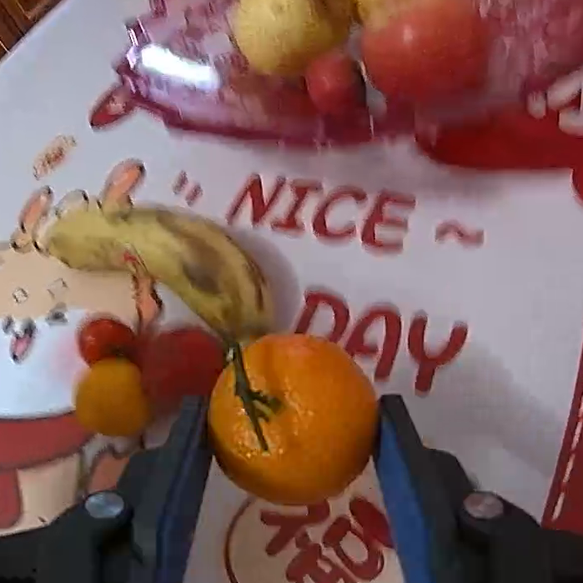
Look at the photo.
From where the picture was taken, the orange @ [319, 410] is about 0.10 meters away.
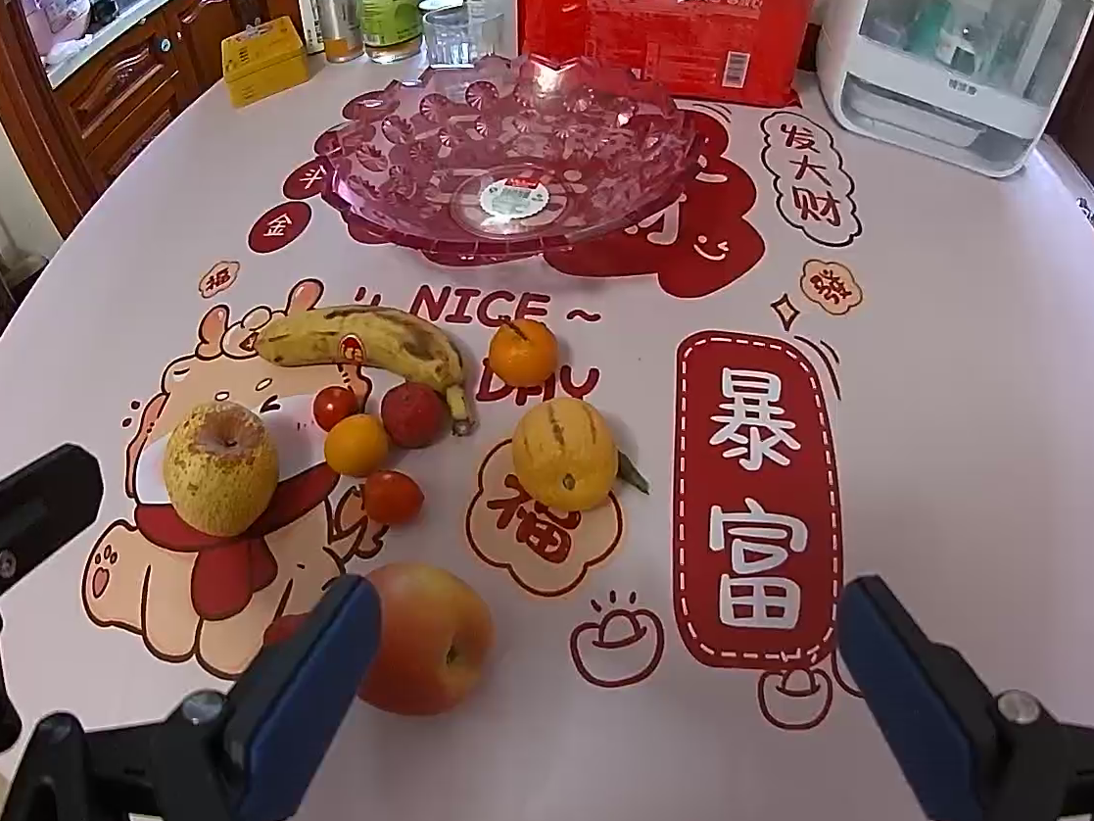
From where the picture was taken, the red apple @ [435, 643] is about 0.21 meters away.
